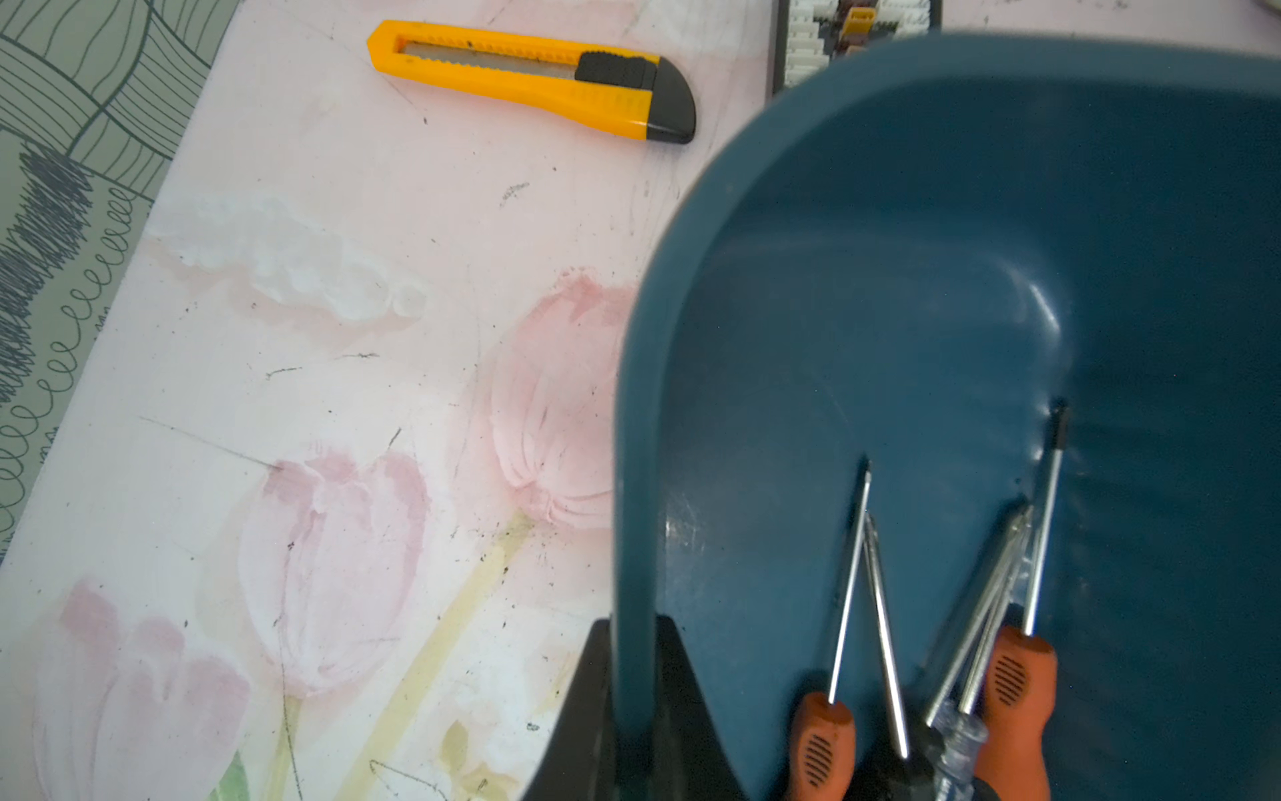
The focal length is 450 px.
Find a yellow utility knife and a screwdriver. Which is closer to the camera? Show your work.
Yellow utility knife: at (620, 90), depth ≈ 19.7 cm
Screwdriver: at (820, 749), depth ≈ 15.1 cm
Comparison: 15.1 < 19.7
Answer: screwdriver
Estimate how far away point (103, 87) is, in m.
0.235
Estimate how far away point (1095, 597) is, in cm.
14.1
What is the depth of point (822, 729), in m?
0.150
